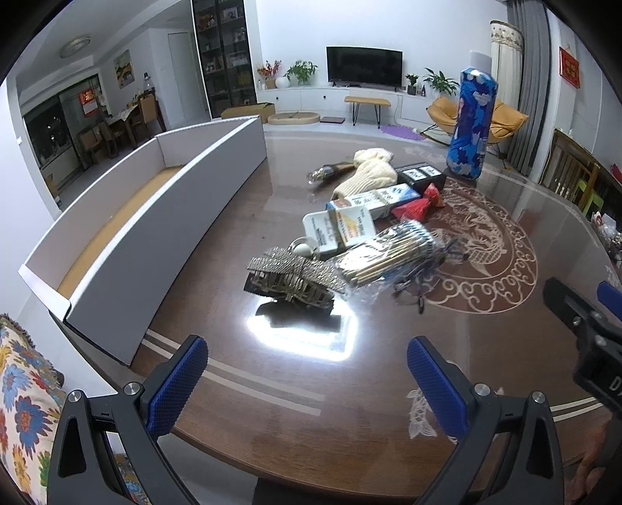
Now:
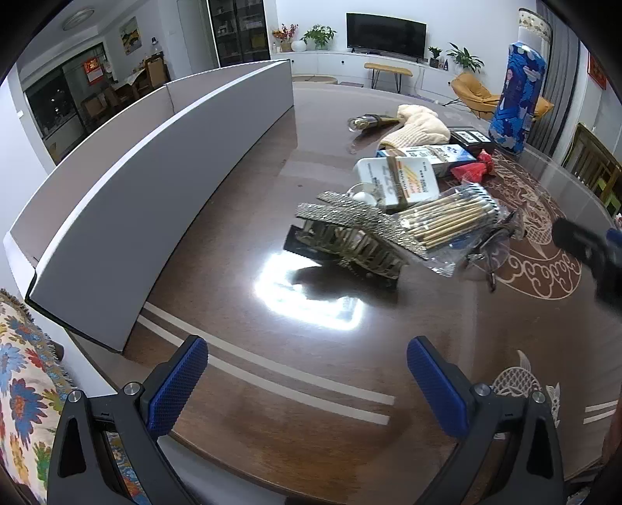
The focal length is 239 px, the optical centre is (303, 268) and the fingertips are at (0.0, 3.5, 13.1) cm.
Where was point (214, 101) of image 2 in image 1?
[197, 166]
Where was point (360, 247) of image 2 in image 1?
[297, 286]
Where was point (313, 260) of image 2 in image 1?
[267, 297]
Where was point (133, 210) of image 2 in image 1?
[139, 261]
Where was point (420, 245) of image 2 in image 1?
[340, 283]
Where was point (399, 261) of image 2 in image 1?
[327, 295]
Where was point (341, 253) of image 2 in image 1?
[285, 292]
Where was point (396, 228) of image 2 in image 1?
[320, 271]
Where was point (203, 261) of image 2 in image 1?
[191, 299]
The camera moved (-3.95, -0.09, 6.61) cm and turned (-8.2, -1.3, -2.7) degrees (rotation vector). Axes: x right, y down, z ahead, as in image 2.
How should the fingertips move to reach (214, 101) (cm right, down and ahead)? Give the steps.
In image 1: (197, 166)
Lens distortion: too large to triangulate
Estimated depth ≈ 19.3 cm
Right of the camera ≈ -9.5 cm
Down from the camera ≈ -17.6 cm
From the fingertips = (right, down, depth) − fingertips = (-9.5, -17.6, 19.3) − (0.0, 3.5, 13.1) = (-9.5, -21.1, 6.2) cm
Between the fingers? no
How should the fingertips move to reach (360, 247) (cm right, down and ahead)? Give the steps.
In image 1: (297, 286)
Lens distortion: small
With the camera's turn undone = (297, 286) rotated by (8.2, 1.3, 2.7) degrees = (302, 252)
Disparity in x = 302 − 360 = -58 px
Pixels from centre = 302 − 303 = -1 px
Depth = (focal length × move right − pixels from centre × move ahead) / disparity = (239 × (-3.95) − (-1) × 6.61) / (-58) = (-944.05 − (-6.61)) / (-58) = -937.44 / (-58) = 16.2 cm
Right of the camera = (x − centre x) × depth / focal length = (360 − 303) × 16.2 / 239 = 3.9 cm
Down from the camera = (y − centre y) × depth / focal length = (247 − 268) × 16.2 / 239 = -1.4 cm
From the fingertips = (right, down, depth) − fingertips = (3.9, -1.4, 16.2) − (0.0, 3.5, 13.1) = (3.9, -4.9, 3.1) cm
Between the fingers? no
